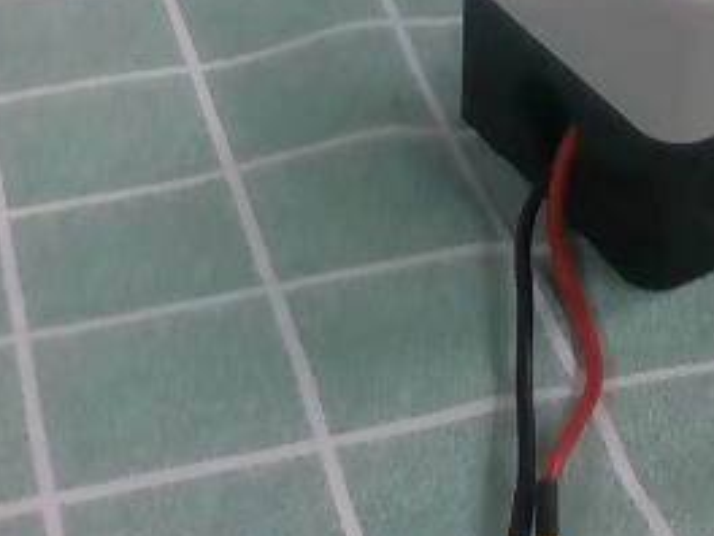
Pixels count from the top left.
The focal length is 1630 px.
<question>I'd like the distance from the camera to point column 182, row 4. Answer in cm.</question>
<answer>Around 38.6 centimetres.</answer>
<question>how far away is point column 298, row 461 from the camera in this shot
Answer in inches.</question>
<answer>Its depth is about 11.0 inches.</answer>
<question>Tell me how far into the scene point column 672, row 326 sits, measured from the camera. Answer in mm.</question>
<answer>Roughly 303 millimetres from the viewpoint.</answer>
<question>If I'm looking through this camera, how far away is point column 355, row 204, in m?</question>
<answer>That's 0.330 metres.</answer>
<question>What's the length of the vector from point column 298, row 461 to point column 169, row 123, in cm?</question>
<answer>It's about 10.1 centimetres.</answer>
